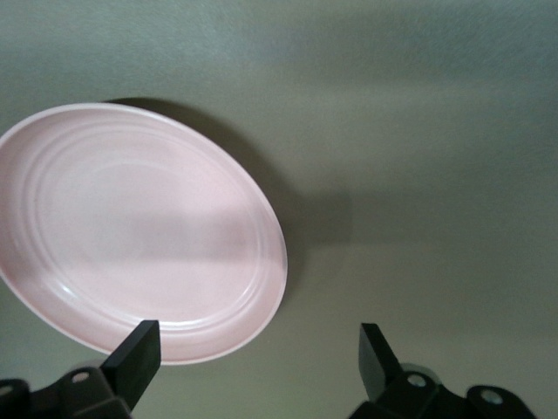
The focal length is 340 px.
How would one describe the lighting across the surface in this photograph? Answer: Uneven, with soft shadows
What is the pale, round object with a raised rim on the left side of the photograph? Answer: It is a plate.
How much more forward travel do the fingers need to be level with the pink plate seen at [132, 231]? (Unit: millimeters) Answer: ~70 millimetres.
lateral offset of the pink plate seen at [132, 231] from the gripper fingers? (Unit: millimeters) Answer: 92 millimetres left.
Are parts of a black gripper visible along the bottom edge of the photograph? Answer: Yes, they are visible.
